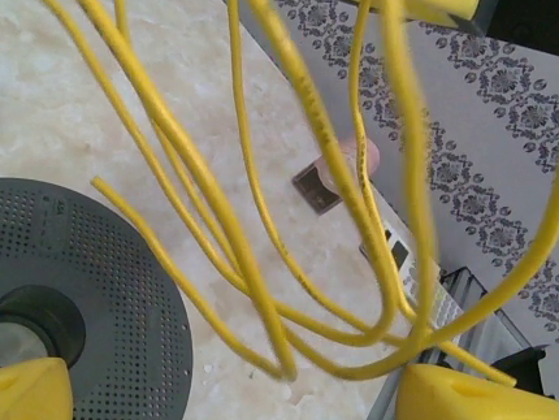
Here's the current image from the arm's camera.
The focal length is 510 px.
In terms of distance to the camera, which is greater: the spot at pixel (527,70) or the spot at pixel (267,379)?
A. the spot at pixel (267,379)
B. the spot at pixel (527,70)
B. the spot at pixel (527,70)
Estimate, in the real 3D scene, the distance from the spot at pixel (498,332) to the spot at pixel (217,31).
A. 33.1 centimetres
B. 58.1 centimetres
B. 58.1 centimetres
For this image, determine the depth of the spot at pixel (538,138).
A. 69.0 centimetres
B. 35.1 centimetres
A. 69.0 centimetres
